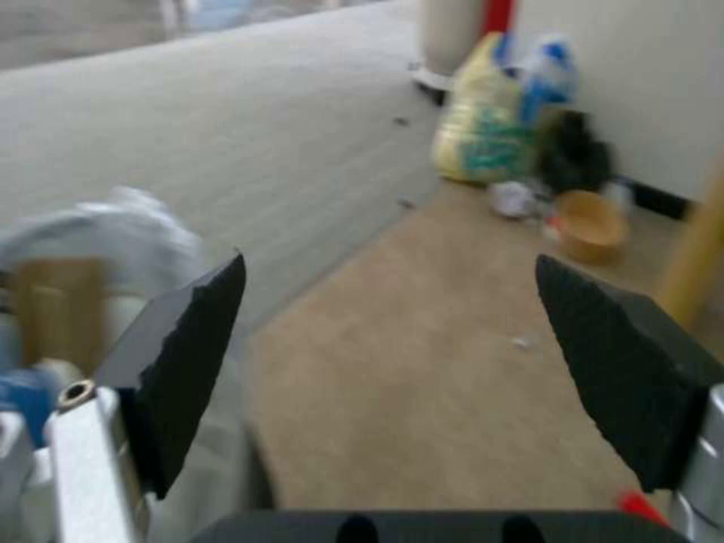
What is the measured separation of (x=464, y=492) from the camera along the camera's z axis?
510 mm

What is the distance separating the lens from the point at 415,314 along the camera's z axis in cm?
74.2

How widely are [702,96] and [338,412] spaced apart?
1.010 metres

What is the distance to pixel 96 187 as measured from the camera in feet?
3.502

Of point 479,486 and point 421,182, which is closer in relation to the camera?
point 479,486

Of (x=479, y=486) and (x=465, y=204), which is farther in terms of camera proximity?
(x=465, y=204)

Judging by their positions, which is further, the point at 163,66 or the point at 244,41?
the point at 244,41

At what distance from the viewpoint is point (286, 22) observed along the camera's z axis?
9.129 ft

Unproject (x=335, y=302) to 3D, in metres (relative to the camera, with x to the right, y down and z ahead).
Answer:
(-0.058, 0.051, 0.763)

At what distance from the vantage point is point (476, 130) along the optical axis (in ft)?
3.355

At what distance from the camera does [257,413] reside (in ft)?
1.946

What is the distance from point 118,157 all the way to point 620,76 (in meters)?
1.513

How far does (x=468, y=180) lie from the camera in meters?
1.105

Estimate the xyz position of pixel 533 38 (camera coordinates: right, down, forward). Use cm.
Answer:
(49.7, -50.5, 104.8)

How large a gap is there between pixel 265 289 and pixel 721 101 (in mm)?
1095

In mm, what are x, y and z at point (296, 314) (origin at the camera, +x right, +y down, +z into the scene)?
(-136, 67, 739)

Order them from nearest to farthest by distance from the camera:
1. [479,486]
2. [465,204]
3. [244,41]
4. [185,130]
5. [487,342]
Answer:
[479,486] → [487,342] → [465,204] → [185,130] → [244,41]

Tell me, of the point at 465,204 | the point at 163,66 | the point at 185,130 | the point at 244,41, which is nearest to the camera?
the point at 465,204

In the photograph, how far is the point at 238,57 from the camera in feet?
6.713

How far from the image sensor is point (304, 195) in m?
1.059

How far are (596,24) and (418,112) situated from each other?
2.269 ft

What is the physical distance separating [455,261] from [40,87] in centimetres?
189.6

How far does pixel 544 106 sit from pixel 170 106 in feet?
4.649
